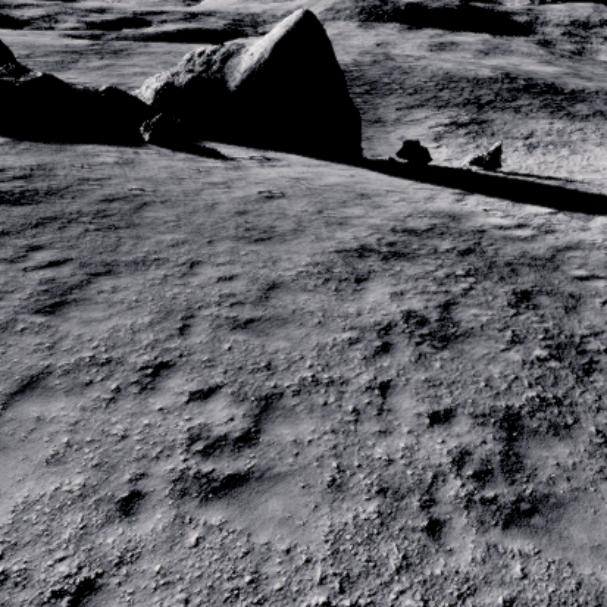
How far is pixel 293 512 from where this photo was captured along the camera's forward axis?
6.14 m

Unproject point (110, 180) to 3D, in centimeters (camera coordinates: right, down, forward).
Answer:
(-662, -414, 1598)

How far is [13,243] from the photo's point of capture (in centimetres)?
1150

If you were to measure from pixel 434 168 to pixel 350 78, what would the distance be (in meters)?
48.1

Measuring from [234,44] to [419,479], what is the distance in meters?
28.6

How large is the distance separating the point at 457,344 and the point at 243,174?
11474 mm

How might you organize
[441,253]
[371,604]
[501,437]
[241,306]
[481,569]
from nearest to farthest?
[371,604], [481,569], [501,437], [241,306], [441,253]

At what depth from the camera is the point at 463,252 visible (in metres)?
14.5

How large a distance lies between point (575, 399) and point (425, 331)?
294 centimetres

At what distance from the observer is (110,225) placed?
13016mm

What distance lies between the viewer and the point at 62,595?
469 cm

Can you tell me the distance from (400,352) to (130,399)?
5.33 metres

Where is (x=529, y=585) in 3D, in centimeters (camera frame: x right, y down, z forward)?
(275, 349, 576)

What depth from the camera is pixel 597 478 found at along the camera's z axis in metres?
7.50

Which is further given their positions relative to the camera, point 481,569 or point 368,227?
point 368,227

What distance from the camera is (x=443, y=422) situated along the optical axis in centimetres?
809

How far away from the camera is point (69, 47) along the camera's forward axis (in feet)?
225

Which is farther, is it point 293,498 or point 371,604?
point 293,498

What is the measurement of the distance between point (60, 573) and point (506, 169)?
42831mm

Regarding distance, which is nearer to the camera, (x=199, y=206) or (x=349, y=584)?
(x=349, y=584)

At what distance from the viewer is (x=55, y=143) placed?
19545mm

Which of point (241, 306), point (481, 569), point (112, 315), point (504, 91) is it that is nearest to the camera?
point (481, 569)

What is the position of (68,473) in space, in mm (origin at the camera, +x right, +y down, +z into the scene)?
(-3343, 2421, 6088)
